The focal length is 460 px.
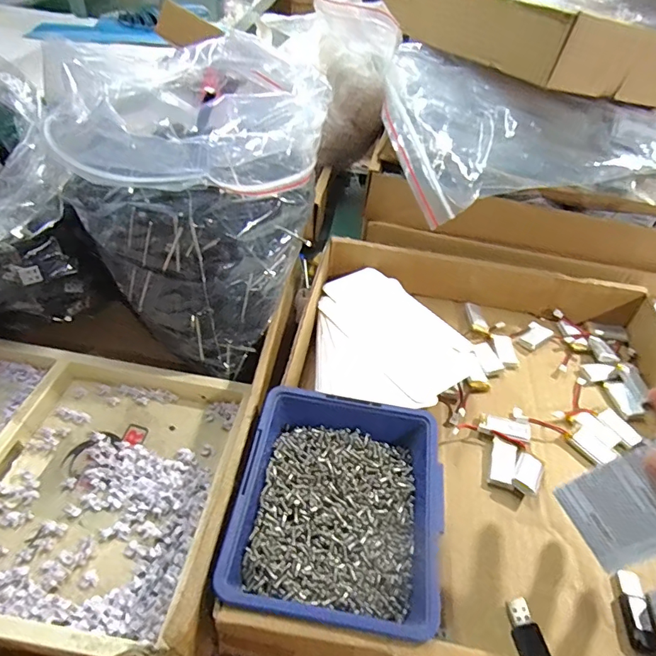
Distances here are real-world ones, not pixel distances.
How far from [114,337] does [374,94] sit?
0.398 m

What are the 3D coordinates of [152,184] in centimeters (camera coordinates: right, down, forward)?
(-11.5, -9.4, 30.4)

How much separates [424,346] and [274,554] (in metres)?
0.222

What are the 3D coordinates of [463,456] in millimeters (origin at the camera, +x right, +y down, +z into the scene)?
(112, 106, 380)

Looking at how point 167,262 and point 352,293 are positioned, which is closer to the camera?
point 167,262

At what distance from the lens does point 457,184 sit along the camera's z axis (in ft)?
1.396

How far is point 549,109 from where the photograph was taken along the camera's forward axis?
0.466 m

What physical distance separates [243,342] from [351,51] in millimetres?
380

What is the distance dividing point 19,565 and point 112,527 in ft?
0.178

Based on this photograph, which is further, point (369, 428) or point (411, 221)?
point (411, 221)

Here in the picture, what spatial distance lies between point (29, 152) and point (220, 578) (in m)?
0.331

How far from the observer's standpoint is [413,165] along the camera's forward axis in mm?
438

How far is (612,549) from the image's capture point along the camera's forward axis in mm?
268

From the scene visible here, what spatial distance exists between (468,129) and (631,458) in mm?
329

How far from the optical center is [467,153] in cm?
43.7

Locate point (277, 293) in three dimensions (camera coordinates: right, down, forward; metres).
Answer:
(-0.043, -0.029, 0.393)

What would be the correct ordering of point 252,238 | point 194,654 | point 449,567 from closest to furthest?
point 194,654 < point 449,567 < point 252,238

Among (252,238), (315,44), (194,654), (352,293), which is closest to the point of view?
(194,654)

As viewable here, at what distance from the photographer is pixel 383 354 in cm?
41.6

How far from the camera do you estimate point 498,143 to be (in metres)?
0.445

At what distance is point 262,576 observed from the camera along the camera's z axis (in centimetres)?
26.7

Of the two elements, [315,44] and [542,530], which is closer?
[542,530]

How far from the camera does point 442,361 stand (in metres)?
0.407
